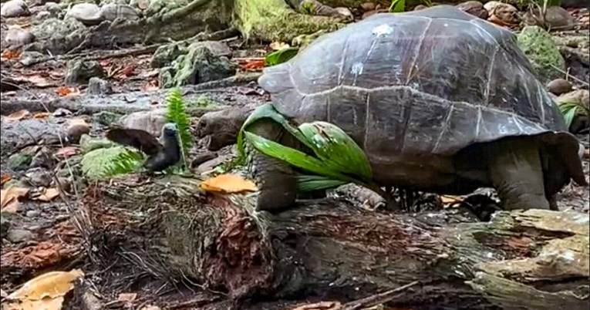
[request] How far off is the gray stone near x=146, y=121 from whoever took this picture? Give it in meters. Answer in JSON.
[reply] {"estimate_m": 2.944}
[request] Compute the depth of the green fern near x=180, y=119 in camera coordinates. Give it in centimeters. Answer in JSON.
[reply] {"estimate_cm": 289.0}
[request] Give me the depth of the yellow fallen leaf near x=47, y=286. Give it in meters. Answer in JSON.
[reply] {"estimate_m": 2.746}
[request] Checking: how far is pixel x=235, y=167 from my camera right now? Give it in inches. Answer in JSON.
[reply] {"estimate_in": 113.7}
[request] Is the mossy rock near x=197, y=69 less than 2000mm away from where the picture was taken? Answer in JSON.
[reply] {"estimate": false}
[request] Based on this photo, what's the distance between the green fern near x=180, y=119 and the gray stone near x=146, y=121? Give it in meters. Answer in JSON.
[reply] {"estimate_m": 0.095}
